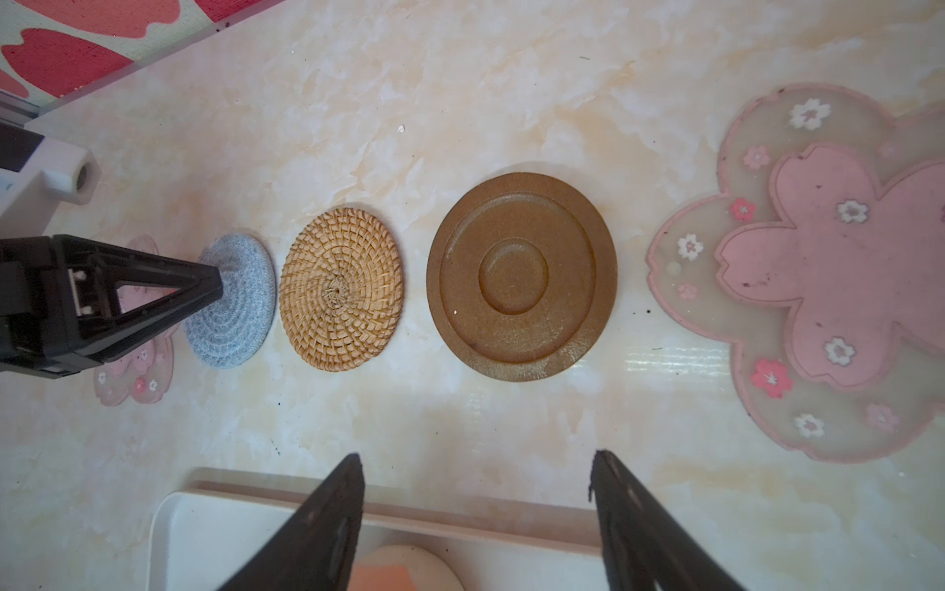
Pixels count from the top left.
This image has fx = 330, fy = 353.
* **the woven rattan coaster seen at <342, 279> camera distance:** 23.3 cm.
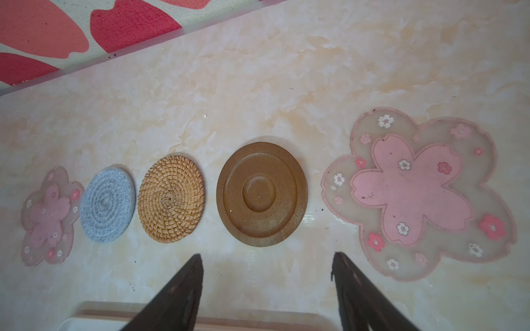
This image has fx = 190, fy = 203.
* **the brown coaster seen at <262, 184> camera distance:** 21.5 cm.
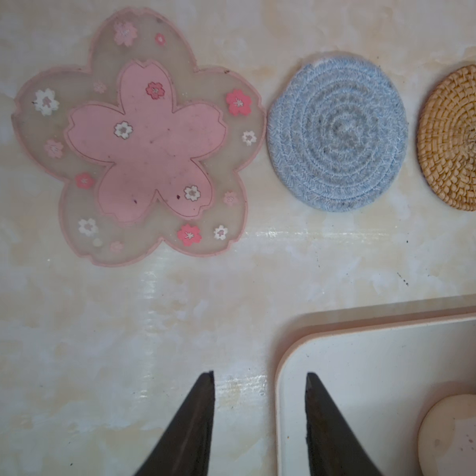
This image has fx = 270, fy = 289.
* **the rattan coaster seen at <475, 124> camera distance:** 21.4 cm.
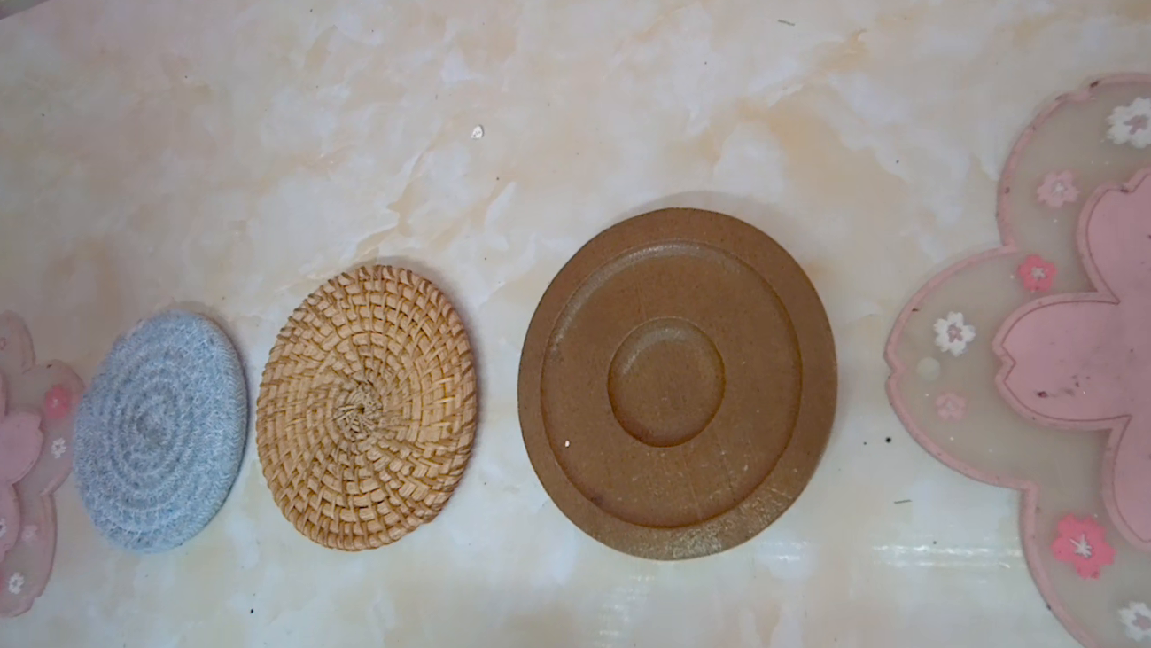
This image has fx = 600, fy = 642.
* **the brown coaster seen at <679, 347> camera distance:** 19.9 cm.
